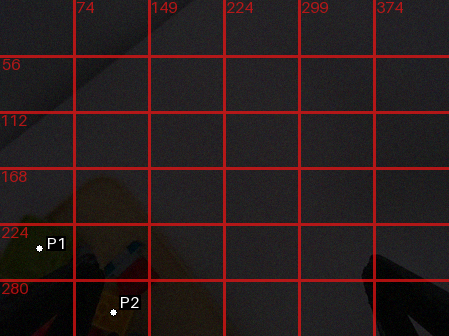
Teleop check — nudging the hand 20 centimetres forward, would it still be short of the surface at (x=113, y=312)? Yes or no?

no

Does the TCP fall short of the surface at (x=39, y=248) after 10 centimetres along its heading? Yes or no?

yes

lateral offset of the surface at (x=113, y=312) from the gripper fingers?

left 12.1 centimetres

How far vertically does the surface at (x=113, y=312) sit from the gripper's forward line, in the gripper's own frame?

down 18.1 centimetres

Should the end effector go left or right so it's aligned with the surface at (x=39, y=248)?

left

